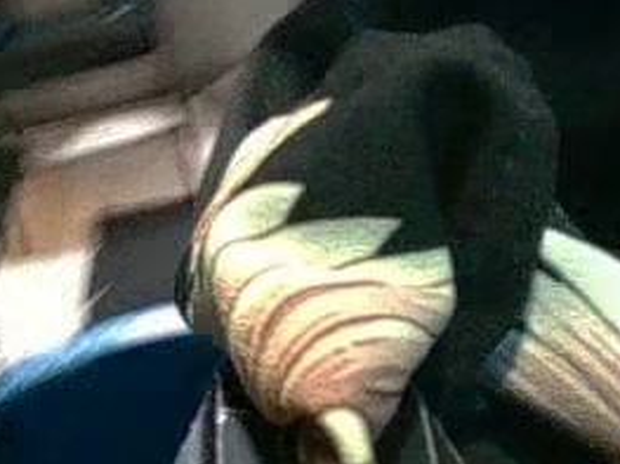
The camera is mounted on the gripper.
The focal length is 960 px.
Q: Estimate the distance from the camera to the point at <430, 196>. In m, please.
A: I'd say 0.088m.
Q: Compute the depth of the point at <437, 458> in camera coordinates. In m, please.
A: 0.081m from the camera.
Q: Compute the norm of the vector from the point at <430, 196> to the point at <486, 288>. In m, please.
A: Approximately 0.013m.
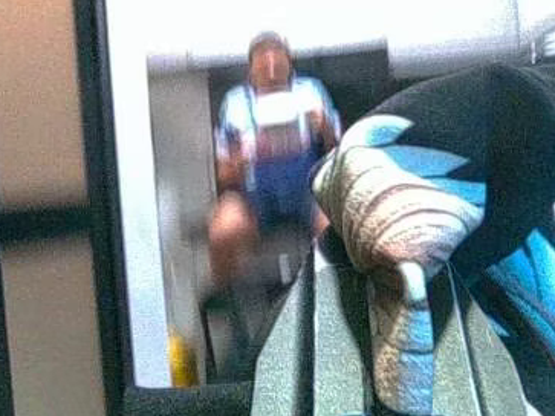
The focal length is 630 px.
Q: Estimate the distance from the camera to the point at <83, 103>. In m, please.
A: I'd say 1.013m.
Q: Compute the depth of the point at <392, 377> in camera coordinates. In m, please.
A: 0.074m from the camera.
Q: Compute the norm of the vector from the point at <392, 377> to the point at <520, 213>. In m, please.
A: Approximately 0.034m.
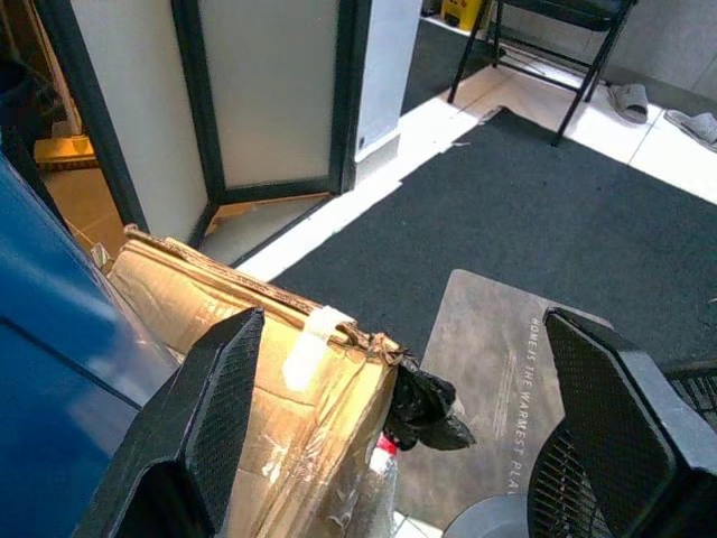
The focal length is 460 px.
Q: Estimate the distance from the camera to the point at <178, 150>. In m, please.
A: I'd say 0.842m.
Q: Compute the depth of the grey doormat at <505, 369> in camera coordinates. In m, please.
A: 0.818m from the camera.
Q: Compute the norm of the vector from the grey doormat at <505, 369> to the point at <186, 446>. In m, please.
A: Approximately 0.821m.
